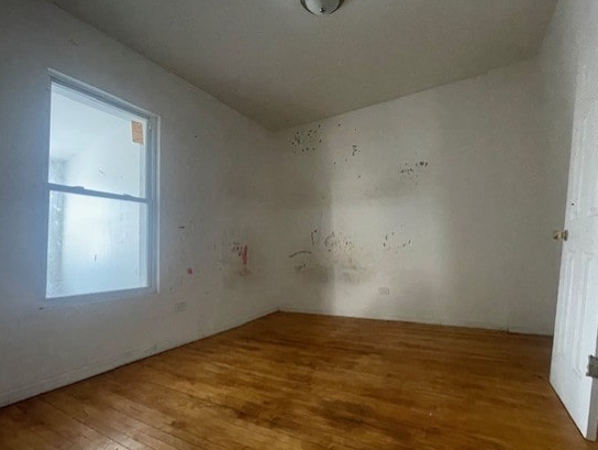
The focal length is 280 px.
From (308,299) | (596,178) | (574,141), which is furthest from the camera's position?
(308,299)

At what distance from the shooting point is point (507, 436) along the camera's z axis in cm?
123

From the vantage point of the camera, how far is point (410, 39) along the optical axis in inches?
96.2

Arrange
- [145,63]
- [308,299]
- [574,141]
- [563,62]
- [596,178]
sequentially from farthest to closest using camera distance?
[308,299], [145,63], [563,62], [574,141], [596,178]

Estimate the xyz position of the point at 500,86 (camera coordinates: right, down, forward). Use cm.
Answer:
(216, -148, 295)

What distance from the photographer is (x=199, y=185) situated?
3086mm

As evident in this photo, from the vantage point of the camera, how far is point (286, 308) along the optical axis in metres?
4.22

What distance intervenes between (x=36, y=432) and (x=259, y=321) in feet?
7.77

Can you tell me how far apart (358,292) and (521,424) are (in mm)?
2362

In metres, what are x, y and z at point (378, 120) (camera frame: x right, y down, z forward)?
(1.04, -1.35, 3.61)

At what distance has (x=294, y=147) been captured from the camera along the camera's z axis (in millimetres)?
4246

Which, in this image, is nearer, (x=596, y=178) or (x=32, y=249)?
(x=596, y=178)

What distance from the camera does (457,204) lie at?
3.12 meters

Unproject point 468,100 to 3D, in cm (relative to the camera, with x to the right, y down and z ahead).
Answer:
(192, -139, 311)

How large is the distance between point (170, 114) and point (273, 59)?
3.74 ft

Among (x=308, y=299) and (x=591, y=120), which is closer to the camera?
(x=591, y=120)

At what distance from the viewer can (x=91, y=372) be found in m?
2.10

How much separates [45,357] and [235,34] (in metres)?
2.77

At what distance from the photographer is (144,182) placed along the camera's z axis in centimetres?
264

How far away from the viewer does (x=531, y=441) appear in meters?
1.19

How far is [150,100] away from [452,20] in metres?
2.69

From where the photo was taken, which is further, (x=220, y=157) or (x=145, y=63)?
(x=220, y=157)

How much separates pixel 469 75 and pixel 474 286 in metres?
2.33
